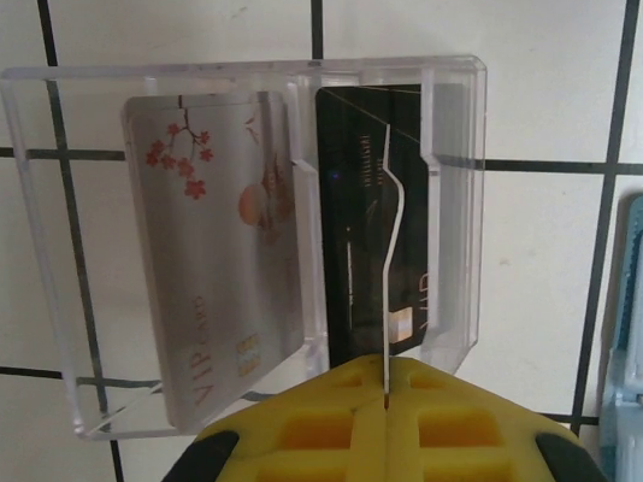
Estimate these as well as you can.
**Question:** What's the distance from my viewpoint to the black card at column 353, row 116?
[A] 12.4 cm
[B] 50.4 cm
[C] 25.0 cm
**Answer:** A

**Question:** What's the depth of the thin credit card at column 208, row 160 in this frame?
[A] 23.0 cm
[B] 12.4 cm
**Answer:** B

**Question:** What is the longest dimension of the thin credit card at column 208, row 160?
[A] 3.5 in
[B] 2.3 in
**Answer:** A

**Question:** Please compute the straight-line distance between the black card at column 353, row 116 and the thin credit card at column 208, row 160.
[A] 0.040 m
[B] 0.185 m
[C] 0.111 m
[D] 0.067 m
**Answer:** A

